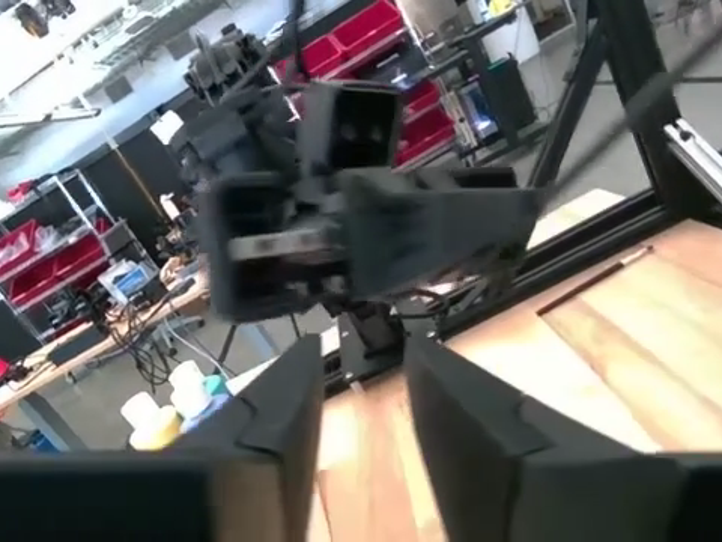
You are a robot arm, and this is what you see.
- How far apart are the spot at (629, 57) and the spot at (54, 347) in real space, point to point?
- 2.28 metres.
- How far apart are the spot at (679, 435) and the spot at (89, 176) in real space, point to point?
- 4.81 metres.
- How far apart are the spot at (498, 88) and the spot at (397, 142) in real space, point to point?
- 3.81 metres.
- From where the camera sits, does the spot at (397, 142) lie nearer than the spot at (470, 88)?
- Yep.
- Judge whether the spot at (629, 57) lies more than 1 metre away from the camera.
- Nope.
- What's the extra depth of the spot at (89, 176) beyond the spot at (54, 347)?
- 2.19 metres.
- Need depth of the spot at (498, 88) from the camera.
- 3.72 metres.
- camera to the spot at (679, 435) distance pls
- 0.35 metres.
